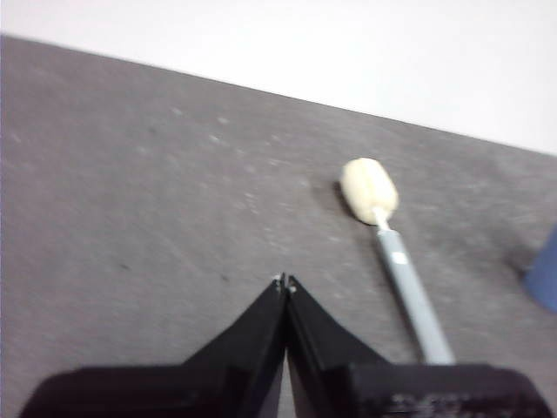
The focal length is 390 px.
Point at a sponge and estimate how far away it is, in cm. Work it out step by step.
Pixel: (370, 193)
Edges: (347, 201), (390, 179)
Span in pixels = √((390 − 347)² + (201 − 179)²) = 48 px
Real span ≈ 5.5 cm
Depth = focal length × real span / span in pixels = 390 × 5.5 / 48 = 44.7 cm
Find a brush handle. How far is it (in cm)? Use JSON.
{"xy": [432, 340], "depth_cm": 29.7}
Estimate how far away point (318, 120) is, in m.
0.689
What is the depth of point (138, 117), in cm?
49.2
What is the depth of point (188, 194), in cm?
38.0
